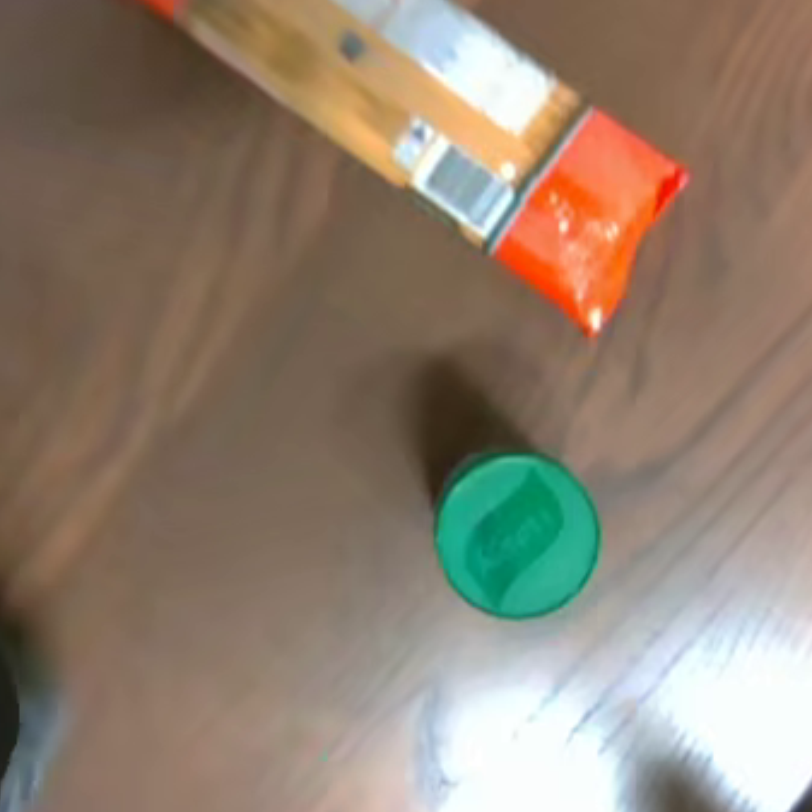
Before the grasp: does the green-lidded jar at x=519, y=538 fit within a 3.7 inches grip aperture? Yes.
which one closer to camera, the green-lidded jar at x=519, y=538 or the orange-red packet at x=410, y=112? The green-lidded jar.
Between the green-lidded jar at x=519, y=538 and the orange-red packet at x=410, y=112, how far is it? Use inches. Approx. 8 inches.
